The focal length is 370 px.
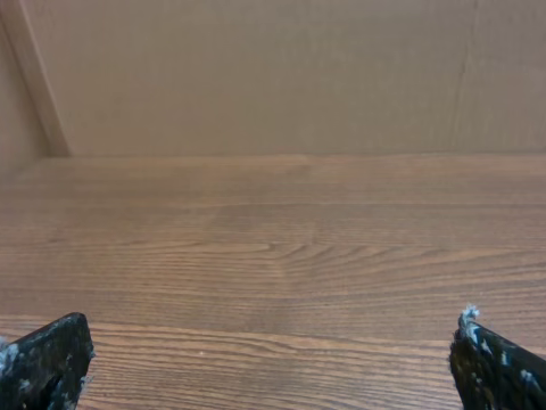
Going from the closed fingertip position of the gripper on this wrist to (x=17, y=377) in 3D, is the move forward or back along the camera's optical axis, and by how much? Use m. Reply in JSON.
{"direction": "back", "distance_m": 0.026}

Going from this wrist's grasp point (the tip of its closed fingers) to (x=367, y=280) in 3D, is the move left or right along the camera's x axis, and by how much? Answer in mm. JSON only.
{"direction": "right", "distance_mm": 90}

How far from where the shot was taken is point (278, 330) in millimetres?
308

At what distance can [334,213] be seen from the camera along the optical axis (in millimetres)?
457

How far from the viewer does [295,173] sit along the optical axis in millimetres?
561

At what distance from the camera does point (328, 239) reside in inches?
16.26

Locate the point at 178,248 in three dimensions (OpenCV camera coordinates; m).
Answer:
(-0.108, 0.050, 0.420)

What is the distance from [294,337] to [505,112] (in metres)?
0.48

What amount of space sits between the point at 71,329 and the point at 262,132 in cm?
55.6

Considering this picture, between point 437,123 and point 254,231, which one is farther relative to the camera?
point 437,123

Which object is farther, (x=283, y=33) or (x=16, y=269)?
(x=283, y=33)

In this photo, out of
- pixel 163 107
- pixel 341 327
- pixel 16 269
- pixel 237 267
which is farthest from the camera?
pixel 163 107

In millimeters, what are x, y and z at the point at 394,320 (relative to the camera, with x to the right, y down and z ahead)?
(102, 97, 307)

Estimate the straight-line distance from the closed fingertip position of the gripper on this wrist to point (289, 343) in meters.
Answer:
0.22

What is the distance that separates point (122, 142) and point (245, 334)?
49.3cm

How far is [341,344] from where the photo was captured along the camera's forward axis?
0.29 metres

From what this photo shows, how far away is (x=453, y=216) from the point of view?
16.99 inches

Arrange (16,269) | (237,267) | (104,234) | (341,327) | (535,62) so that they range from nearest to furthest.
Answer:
(341,327), (237,267), (16,269), (104,234), (535,62)

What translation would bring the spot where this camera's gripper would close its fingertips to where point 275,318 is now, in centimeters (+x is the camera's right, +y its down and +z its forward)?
(0.3, 6.4, 22.5)

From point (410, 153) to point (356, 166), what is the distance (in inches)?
3.94

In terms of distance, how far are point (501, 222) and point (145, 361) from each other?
39.3 cm

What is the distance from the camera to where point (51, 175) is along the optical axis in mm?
631

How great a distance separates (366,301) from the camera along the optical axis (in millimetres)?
329

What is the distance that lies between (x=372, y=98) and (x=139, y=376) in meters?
0.48

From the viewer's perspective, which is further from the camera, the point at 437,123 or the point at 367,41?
the point at 437,123

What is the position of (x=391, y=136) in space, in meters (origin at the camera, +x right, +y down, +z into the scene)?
(0.191, -0.111, 0.592)

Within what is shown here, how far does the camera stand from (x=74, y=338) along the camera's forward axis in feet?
0.29
